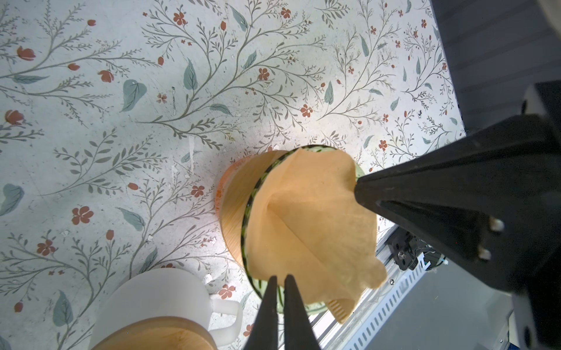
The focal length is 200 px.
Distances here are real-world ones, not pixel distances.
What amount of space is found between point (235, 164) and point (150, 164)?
0.297 ft

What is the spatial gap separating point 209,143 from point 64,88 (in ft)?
0.439

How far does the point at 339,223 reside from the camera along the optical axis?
147 mm

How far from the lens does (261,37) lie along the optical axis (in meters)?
0.259

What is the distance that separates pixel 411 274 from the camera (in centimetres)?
38.9

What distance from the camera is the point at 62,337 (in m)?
0.186

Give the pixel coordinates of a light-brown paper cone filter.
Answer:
(310,218)

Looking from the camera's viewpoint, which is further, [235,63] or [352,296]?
[235,63]

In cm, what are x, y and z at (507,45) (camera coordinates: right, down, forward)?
(46.2, -24.8, 40.0)

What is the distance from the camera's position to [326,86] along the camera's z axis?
302 mm

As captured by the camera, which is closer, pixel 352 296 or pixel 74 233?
pixel 352 296

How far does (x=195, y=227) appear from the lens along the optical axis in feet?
0.757

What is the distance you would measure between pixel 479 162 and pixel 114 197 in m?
0.279

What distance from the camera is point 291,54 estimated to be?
0.277m

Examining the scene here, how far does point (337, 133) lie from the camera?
311 millimetres

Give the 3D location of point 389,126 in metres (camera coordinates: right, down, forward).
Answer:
(0.199, -0.083, 0.359)

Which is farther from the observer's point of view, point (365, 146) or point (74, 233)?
point (365, 146)

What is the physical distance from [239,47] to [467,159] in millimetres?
254
